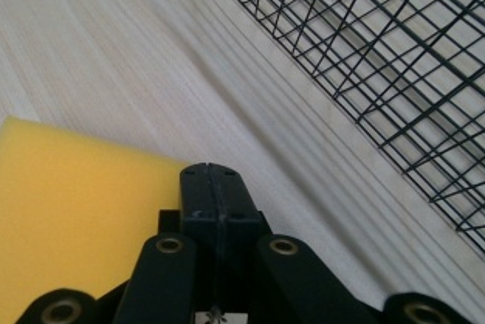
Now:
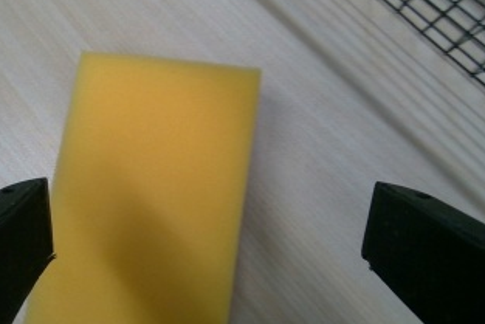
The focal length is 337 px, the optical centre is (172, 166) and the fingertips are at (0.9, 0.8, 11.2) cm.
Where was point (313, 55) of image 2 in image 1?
[266, 153]
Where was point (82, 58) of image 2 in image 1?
[5, 122]
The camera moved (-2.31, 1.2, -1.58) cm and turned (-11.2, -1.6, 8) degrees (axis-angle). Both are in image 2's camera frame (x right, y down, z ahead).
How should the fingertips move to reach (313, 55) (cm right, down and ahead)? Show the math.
Match in image 1: (266, 153)
Lens distortion: small
Without the rotation = (266, 153) rotated by (11.2, 1.6, -8) degrees = (272, 71)
Parallax in x = 272 - 313 = -41 px
Pixels from centre = 272 - 172 = 100 px
Depth = (focal length × move right - pixels from centre × move ahead) / parallax = (337 × (-2.31) - 100 × (-1.58)) / (-41) = (-778.47 - (-158)) / (-41) = -620.47 / (-41) = 15.1 cm
Right of the camera = (x - centre x) × depth / focal length = (313 - 172) × 15.1 / 337 = 6.3 cm
Down from the camera = (y - centre y) × depth / focal length = (55 - 166) × 15.1 / 337 = -5.0 cm
From the fingertips = (right, down, depth) - fingertips = (6.3, -5.0, 15.1) - (0.9, 0.8, 11.2) = (5.4, -5.8, 3.9) cm
If I closed now, would that point be between the fingertips? no
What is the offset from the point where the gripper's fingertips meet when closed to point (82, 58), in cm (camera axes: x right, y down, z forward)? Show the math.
Match in image 1: (5, 122)
Lens distortion: small
Without the rotation = (5, 122) rotated by (11.2, 1.6, -8) degrees = (1, 78)
Parallax in x = 1 - 82 = -81 px
Pixels from centre = 1 - 172 = -171 px
Depth = (focal length × move right - pixels from centre × move ahead) / parallax = (337 × (-2.31) - (-171) × (-1.58)) / (-81) = (-778.47 - 270.18) / (-81) = -1048.65 / (-81) = 12.9 cm
Right of the camera = (x - centre x) × depth / focal length = (82 - 172) × 12.9 / 337 = -3.4 cm
Down from the camera = (y - centre y) × depth / focal length = (58 - 166) × 12.9 / 337 = -4.1 cm
From the fingertips = (right, down, depth) - fingertips = (-3.4, -4.1, 12.9) - (0.9, 0.8, 11.2) = (-4.3, -4.9, 1.7) cm
If I closed now, would that point be between the fingertips? no
